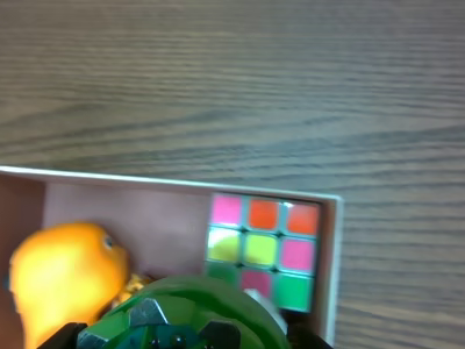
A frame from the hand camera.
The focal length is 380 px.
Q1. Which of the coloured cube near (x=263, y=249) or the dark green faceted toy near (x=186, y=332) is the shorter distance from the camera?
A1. The dark green faceted toy.

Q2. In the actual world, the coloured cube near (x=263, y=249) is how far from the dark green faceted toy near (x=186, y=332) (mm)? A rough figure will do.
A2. 123 millimetres.

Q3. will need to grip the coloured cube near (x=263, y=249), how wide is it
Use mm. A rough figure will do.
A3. 16 millimetres.

